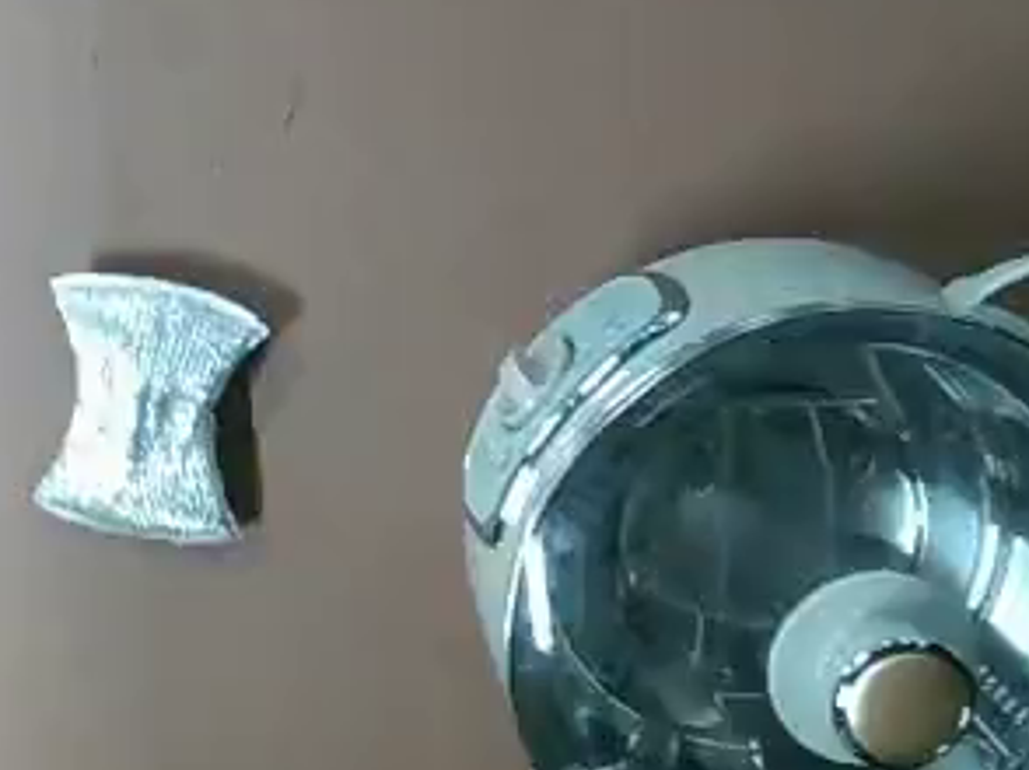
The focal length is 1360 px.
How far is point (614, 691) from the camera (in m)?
0.522
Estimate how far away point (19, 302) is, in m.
0.596
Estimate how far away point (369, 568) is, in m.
0.619
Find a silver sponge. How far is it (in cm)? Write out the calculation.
Location: (145, 407)
Edges: (127, 532), (165, 283)
Size in the image = sqrt((165 - 127)^2 + (532 - 283)^2) = 252 px
Physical size ≈ 11.4 cm
Distance = focal length * physical size / size in the image = 1360 * 11.4 / 252 = 61.5 cm
